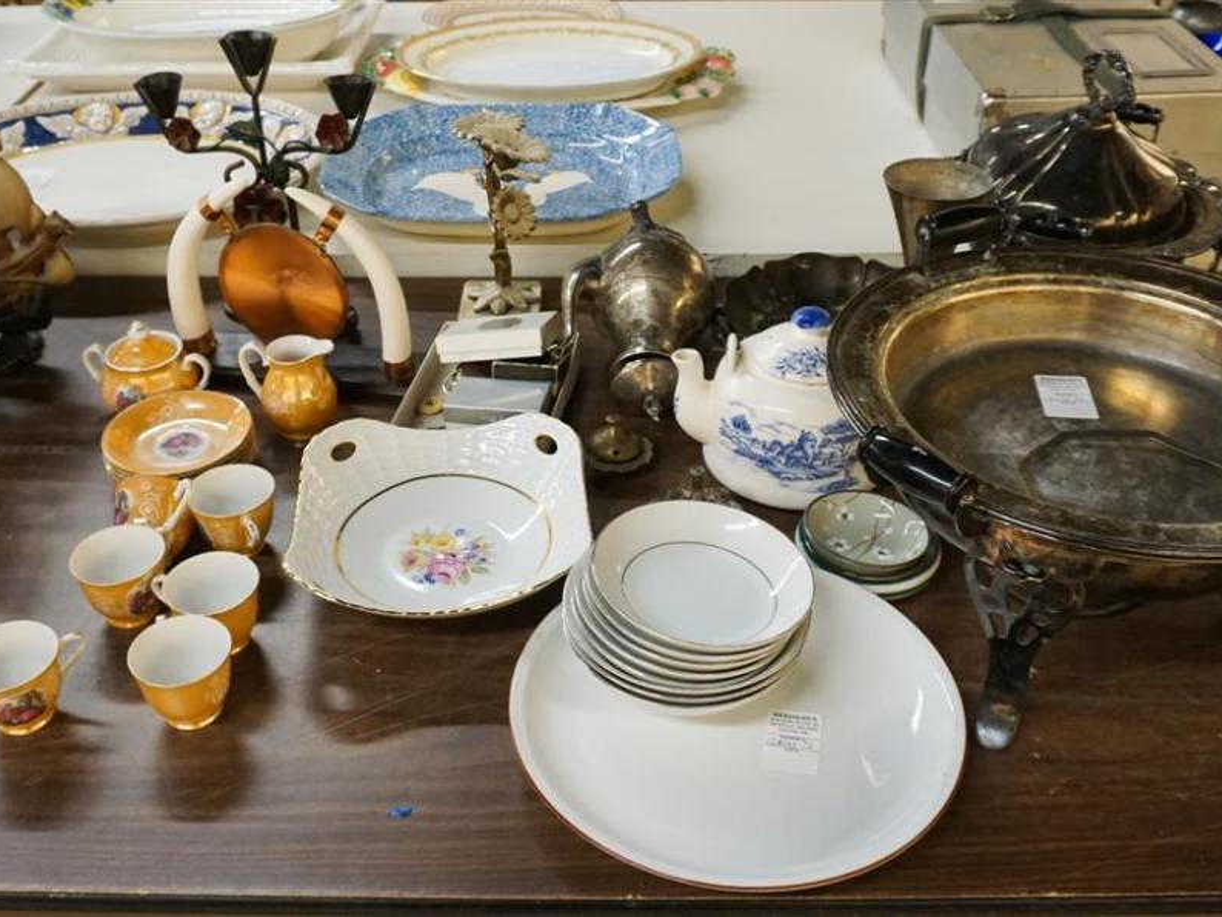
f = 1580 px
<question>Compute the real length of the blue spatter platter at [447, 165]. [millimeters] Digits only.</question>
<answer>385</answer>
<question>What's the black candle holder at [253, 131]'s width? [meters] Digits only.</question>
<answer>0.189</answer>
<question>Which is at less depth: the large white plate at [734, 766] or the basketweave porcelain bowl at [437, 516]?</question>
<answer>large white plate</answer>
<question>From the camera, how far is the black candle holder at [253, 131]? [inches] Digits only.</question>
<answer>52.2</answer>
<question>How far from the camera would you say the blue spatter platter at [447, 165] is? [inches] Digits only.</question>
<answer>67.3</answer>
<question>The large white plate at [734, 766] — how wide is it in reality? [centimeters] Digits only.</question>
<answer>29.8</answer>
